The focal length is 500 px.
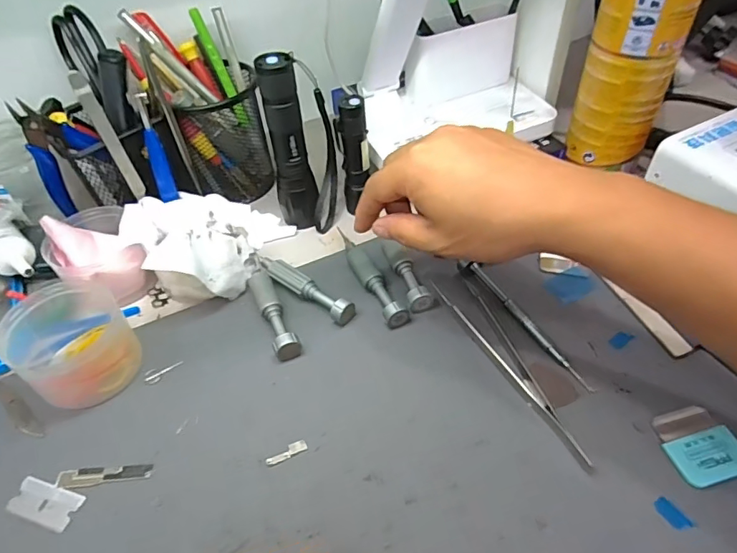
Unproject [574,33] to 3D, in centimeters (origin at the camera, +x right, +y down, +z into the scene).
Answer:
(17.5, -20.6, 42.6)

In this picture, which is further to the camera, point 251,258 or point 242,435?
point 251,258

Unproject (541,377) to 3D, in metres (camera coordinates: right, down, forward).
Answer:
(0.107, 0.062, 0.304)

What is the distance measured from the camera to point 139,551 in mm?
247

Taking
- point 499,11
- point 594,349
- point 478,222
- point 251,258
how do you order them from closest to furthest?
point 478,222 → point 594,349 → point 251,258 → point 499,11

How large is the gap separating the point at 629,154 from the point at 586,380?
0.750ft

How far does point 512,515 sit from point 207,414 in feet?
0.60

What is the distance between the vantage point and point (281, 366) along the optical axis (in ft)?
1.06

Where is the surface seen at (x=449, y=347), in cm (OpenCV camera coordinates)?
(5.3, 4.7, 32.6)

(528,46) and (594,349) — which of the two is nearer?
(594,349)

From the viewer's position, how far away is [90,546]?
251 millimetres

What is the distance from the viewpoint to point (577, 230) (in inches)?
8.87

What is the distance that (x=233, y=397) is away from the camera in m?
0.31

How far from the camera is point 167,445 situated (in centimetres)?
29.1

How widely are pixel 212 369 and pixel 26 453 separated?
0.359 feet

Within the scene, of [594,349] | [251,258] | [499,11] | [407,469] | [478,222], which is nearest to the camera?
[478,222]

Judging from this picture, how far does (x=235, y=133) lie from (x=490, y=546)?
1.219 feet

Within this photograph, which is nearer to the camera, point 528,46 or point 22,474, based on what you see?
point 22,474

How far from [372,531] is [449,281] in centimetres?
17.9

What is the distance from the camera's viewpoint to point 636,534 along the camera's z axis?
0.24 meters

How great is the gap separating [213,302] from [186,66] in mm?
208

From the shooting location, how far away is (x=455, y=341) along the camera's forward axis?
0.33 m

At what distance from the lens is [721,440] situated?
268mm
